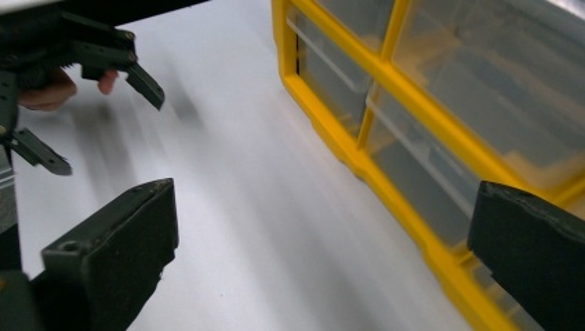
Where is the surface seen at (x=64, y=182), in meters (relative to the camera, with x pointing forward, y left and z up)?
(0.287, 0.220, -0.017)

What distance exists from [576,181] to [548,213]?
0.086m

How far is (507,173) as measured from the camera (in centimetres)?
15.1

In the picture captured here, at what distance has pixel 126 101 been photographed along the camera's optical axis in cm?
34.7

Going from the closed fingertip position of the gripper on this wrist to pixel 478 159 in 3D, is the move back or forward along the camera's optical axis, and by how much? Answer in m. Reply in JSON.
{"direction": "forward", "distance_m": 0.046}

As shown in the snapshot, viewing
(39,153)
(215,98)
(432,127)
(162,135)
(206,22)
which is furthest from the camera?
(206,22)

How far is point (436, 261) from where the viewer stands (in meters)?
0.223

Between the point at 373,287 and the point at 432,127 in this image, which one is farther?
the point at 373,287

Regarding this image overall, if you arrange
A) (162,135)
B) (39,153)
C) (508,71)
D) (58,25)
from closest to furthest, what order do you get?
(508,71)
(39,153)
(58,25)
(162,135)

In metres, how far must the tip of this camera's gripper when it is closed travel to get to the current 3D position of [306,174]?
0.181

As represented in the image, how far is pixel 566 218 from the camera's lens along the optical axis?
0.067m

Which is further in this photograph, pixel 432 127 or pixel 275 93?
pixel 275 93

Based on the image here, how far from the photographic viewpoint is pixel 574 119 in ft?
0.391

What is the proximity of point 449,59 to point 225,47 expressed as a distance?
0.320 metres

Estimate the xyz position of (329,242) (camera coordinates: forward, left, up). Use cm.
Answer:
(25.6, -3.2, -6.6)

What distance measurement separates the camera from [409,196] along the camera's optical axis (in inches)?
9.59

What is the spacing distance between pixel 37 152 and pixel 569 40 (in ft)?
0.986

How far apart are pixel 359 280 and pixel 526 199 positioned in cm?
18.4

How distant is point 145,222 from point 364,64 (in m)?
0.181

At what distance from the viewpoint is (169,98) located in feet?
1.151

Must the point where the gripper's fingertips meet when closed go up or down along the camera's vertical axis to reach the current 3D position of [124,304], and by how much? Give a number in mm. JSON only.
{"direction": "down", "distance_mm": 24}

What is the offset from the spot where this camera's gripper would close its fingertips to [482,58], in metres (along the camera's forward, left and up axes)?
(0.029, -0.081, 0.057)

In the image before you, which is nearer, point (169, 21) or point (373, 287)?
point (373, 287)

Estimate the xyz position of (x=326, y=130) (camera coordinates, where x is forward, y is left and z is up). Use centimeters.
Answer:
(29.5, -3.4, 3.4)

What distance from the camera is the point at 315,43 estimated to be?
0.827ft

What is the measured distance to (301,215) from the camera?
269mm

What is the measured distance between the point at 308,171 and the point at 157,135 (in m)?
0.166
